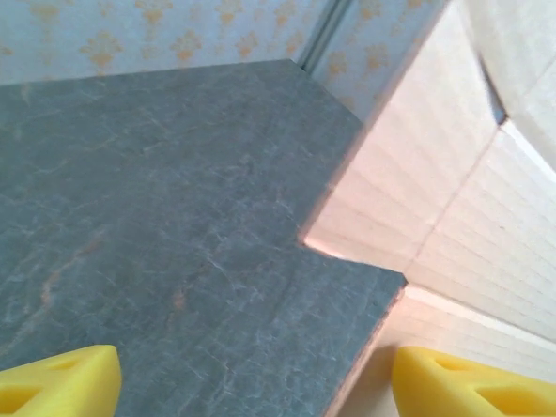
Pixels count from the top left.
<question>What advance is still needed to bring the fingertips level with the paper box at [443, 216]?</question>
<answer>approx. 0.6 cm</answer>
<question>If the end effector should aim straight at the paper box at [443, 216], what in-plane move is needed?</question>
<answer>4.2 cm to the right and 3.8 cm up</answer>
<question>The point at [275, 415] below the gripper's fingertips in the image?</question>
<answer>yes</answer>
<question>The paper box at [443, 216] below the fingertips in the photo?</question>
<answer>no</answer>
